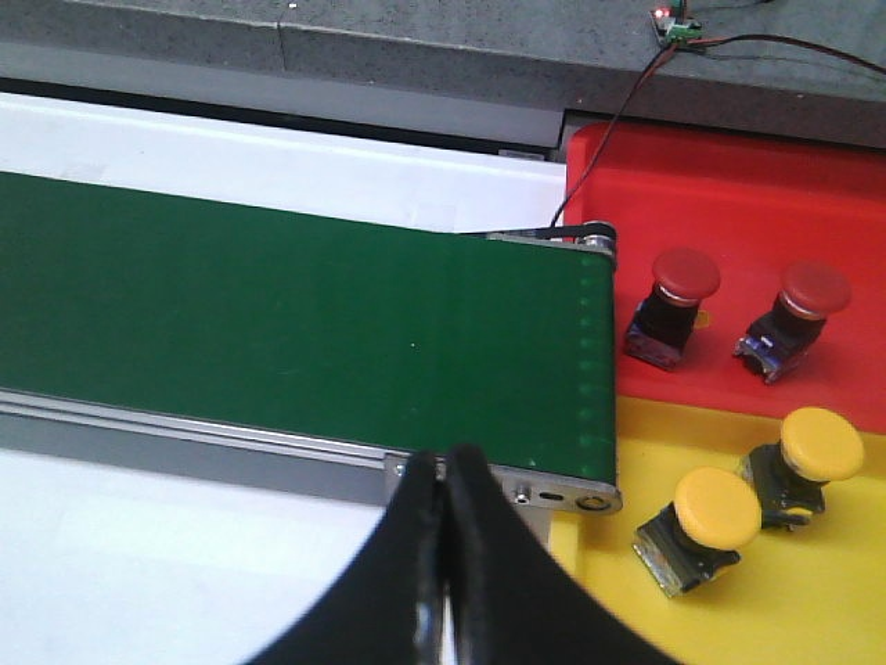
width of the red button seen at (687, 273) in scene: 3.6 cm
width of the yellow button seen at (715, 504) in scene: 3.7 cm
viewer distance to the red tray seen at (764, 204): 53.7 cm
